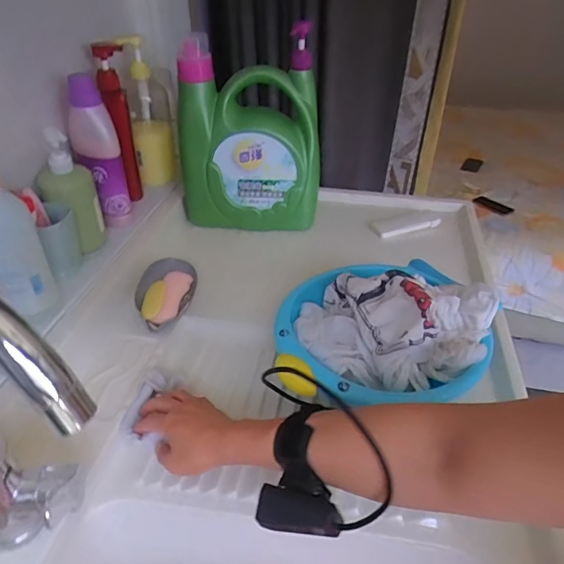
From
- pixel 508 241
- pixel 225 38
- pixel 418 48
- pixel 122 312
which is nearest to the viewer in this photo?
pixel 122 312

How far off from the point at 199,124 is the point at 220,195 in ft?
0.429

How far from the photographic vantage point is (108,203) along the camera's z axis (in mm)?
749

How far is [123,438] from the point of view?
0.516m

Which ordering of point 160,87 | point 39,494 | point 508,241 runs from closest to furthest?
point 39,494 → point 160,87 → point 508,241

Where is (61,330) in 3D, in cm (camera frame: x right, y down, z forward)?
(-29.2, 6.4, 59.7)

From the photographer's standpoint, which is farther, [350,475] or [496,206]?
[496,206]

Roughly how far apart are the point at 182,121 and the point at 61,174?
23.8cm

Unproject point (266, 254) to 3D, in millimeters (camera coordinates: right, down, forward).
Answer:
(-31, -55, 903)

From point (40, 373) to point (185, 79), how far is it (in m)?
0.661

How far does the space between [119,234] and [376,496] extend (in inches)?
23.82

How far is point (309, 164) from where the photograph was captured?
32.05 inches

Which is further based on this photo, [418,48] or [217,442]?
[418,48]

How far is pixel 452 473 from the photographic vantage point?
0.300 metres

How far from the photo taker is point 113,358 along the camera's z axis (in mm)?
615

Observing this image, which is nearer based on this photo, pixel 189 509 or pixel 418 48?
pixel 189 509

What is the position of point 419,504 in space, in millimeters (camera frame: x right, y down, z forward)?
(102, 165, 333)

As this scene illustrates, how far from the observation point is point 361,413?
347 mm

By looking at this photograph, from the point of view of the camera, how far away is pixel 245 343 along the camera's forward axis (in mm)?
647

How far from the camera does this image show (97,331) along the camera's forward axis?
0.634 m

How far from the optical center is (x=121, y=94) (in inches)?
29.78

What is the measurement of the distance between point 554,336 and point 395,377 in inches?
71.20

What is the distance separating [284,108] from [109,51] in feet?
1.454
